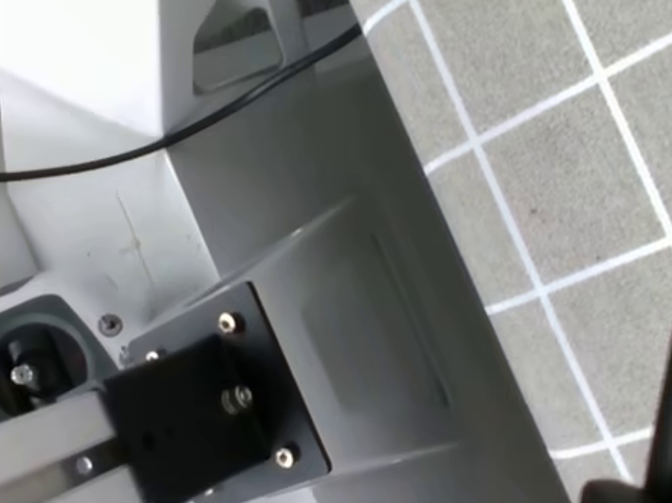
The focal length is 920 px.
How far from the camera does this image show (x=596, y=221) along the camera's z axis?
1.031 feet

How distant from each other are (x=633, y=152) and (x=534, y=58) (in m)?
0.046

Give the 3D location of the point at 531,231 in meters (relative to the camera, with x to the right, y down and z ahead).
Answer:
(0.068, -0.007, 0.326)

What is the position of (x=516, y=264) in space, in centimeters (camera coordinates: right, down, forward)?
(6.4, 0.5, 33.2)

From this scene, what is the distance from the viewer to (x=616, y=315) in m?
0.315

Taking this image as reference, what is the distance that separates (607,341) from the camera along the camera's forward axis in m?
0.318

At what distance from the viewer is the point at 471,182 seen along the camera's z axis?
336 millimetres

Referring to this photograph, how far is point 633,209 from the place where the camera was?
30.8cm

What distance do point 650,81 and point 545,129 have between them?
3.6 centimetres

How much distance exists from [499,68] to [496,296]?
8.0 cm

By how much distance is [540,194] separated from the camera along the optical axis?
32.3 cm

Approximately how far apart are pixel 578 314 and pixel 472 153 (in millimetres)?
68

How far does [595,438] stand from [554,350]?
3.4 centimetres

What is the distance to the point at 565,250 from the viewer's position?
32.1 centimetres

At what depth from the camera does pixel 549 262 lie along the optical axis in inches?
12.79

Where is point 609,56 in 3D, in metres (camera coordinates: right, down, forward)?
(0.087, -0.062, 0.306)

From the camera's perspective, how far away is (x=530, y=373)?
33.5 centimetres

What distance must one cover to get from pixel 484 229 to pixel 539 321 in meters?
0.038
